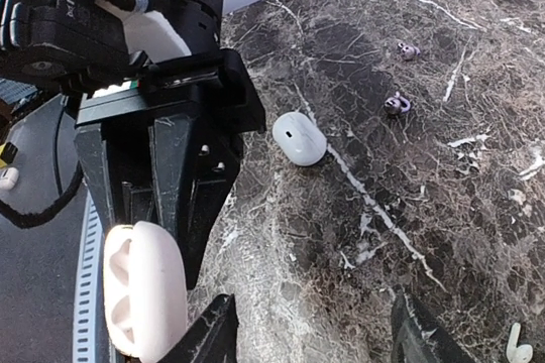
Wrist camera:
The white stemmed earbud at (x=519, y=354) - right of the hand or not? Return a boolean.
True

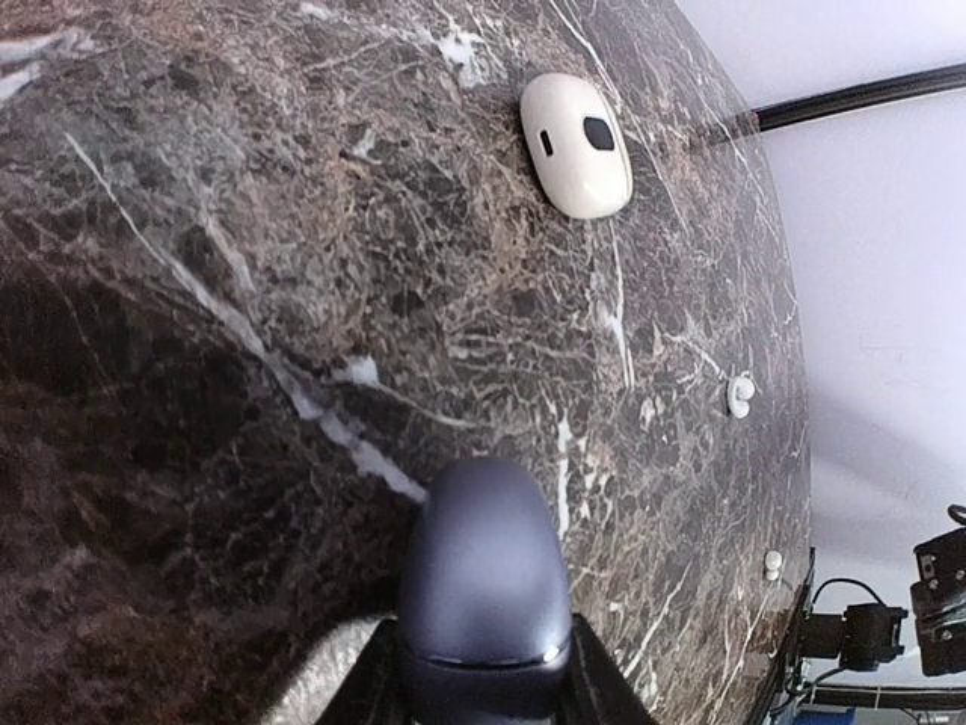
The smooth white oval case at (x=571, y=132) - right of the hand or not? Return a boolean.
True

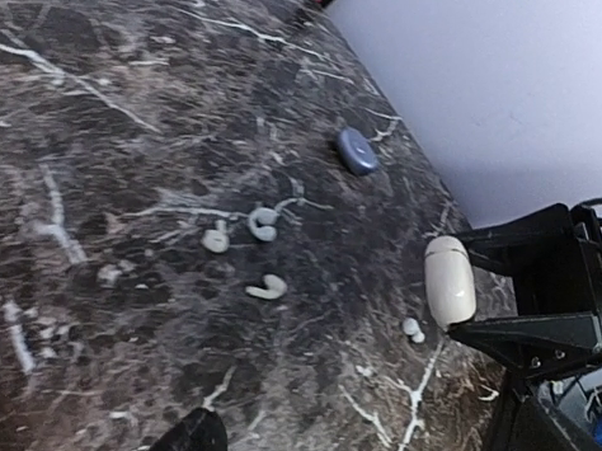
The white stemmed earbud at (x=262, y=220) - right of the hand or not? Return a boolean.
False

